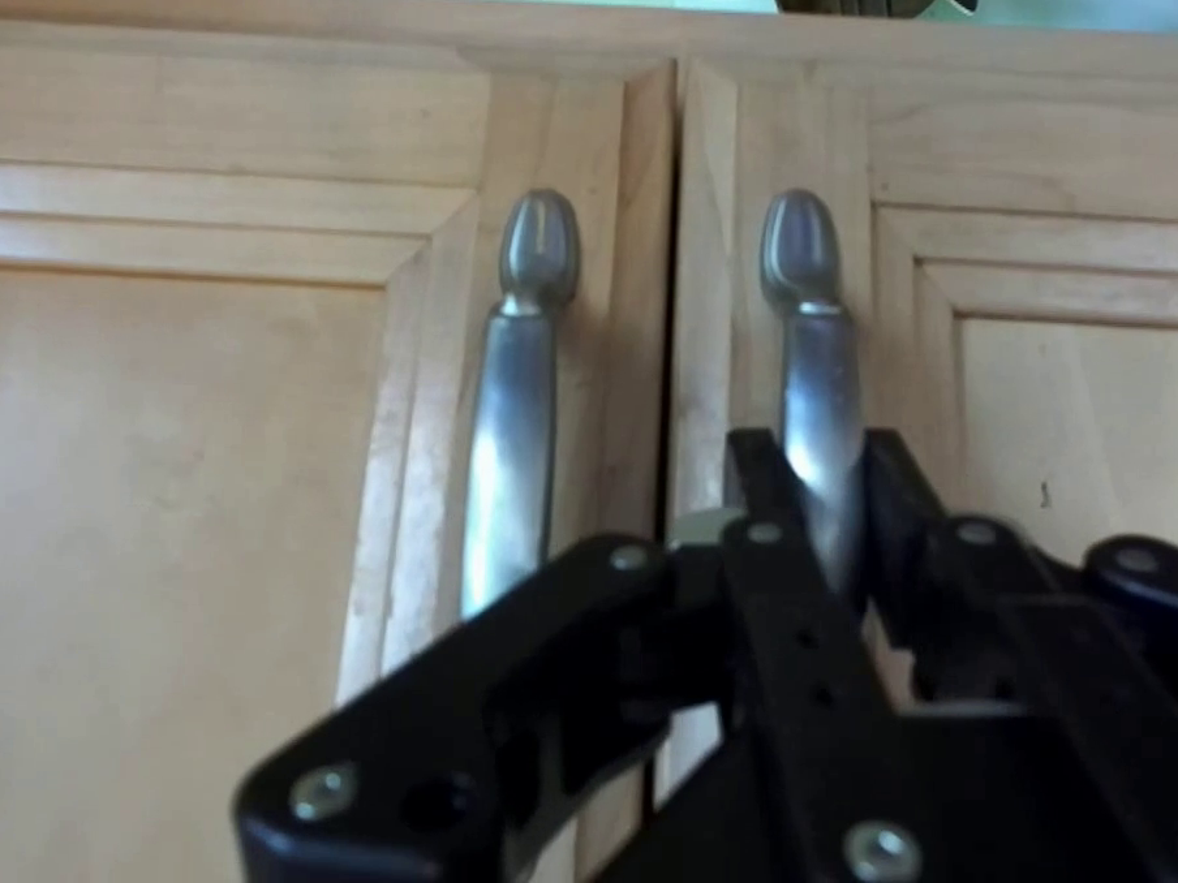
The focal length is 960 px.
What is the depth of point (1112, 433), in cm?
19.5
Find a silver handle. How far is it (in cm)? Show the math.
Location: (511, 464)
Endpoints: (476, 401), (554, 410)
Apparent span = sqrt((554 - 476)**2 + (410 - 401)**2) = 79 px
Physical span ~ 1.4 cm
Depth = focal length * physical span / apparent span = 960 * 1.4 / 79 = 17.0 cm
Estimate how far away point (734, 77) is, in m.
0.21
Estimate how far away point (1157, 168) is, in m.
0.20
